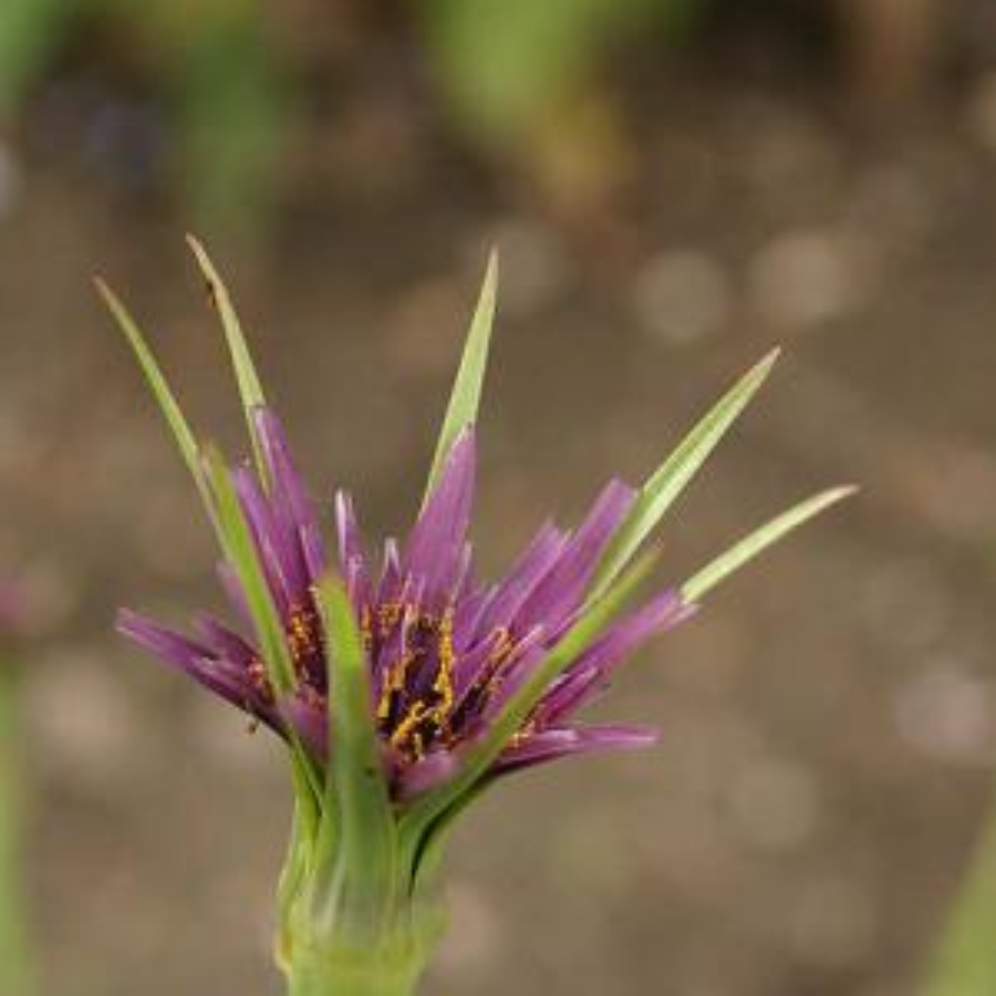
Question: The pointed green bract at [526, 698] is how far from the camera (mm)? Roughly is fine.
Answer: 295 millimeters

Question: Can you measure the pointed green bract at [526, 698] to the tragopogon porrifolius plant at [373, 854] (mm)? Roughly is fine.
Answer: 25 millimeters

